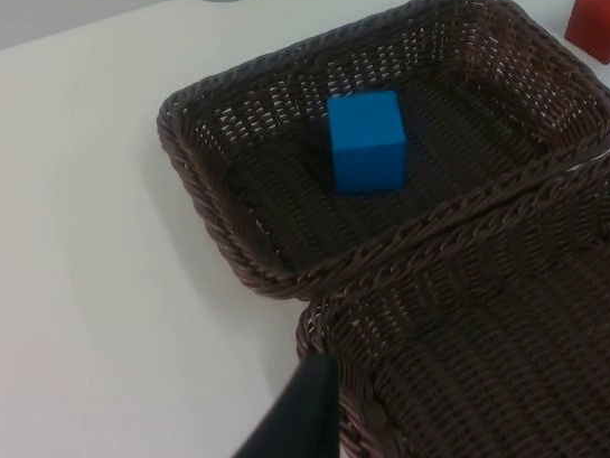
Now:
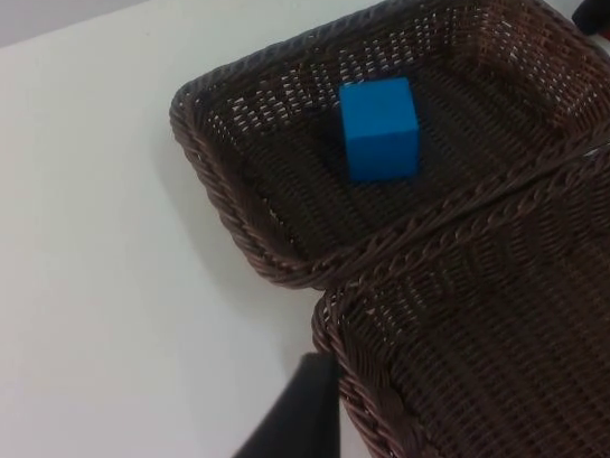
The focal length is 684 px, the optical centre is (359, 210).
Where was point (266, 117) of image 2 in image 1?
[254, 127]
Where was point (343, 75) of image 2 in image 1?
[331, 87]
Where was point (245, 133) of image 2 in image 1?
[233, 143]
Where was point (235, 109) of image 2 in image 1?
[223, 119]
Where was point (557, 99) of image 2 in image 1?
[542, 114]
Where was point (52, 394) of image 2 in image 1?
[32, 403]
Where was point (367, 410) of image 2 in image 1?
[350, 422]
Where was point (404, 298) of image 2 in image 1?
[389, 310]
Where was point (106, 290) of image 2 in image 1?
[90, 299]
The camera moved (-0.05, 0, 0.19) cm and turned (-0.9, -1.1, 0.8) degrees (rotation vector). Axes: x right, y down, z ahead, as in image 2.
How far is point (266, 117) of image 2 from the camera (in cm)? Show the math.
Match in image 1: (254, 127)
Lens distortion: small
With the camera's turn undone = (254, 127) rotated by (0.9, 1.1, -0.8) degrees = (266, 118)
Parallax in y = 118 - 117 = 1 px, too small to triangulate
Depth ~ 52.1 cm
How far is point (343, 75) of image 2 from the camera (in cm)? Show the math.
Match in image 1: (331, 87)
Lens distortion: small
With the camera's turn undone = (331, 87) rotated by (0.9, 1.1, -0.8) degrees = (342, 76)
Parallax in x = 342 - 343 = -1 px, too small to triangulate
Depth ~ 53.4 cm
